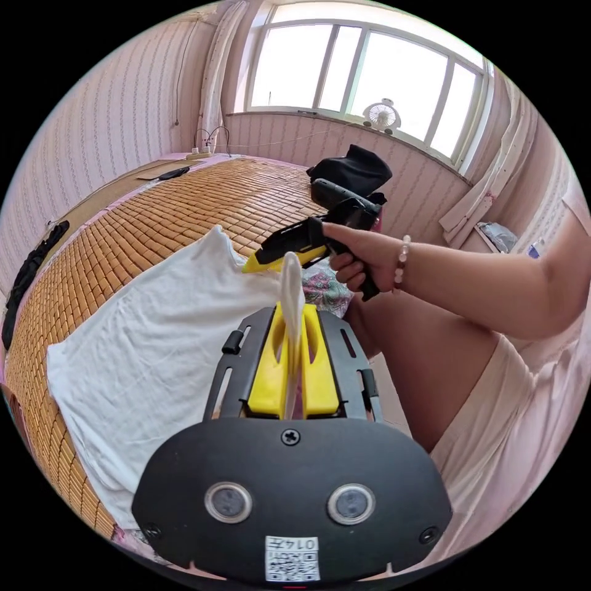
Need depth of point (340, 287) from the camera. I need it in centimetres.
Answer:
32.7 cm
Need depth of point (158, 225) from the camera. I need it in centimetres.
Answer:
35.7 cm
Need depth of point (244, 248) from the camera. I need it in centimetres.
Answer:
33.6 cm
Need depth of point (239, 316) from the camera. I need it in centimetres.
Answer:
23.5 cm
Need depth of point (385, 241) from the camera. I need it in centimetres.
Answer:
17.9 cm
